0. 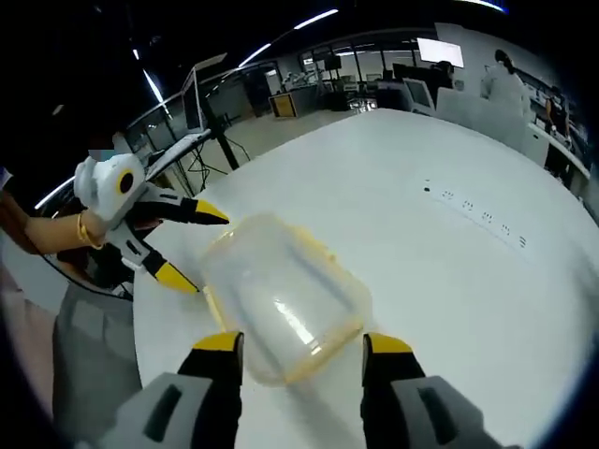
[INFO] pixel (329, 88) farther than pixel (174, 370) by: 366.6 centimeters
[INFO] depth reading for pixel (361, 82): 336.2 centimeters
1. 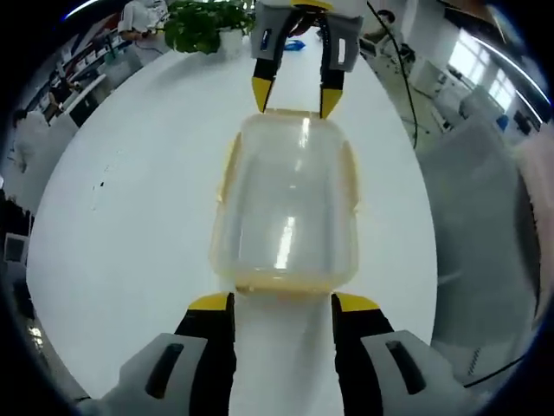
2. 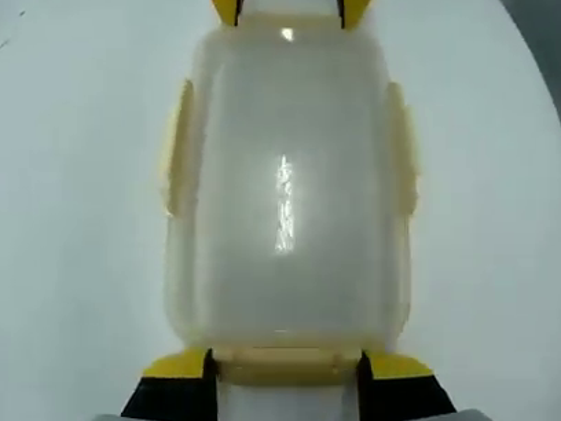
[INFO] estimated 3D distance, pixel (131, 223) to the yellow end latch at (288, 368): 10.2 centimeters
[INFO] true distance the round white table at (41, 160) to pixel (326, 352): 20.8 centimeters
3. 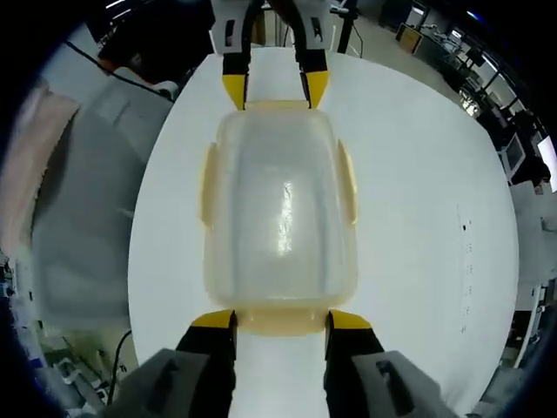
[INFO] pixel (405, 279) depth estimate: 20.2 centimeters
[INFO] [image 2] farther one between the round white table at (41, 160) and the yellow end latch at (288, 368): the round white table
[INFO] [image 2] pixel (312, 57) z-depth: 15.5 centimeters
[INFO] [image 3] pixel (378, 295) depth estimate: 19.8 centimeters
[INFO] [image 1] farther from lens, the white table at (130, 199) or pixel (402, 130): pixel (402, 130)
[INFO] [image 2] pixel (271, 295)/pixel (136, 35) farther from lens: pixel (136, 35)
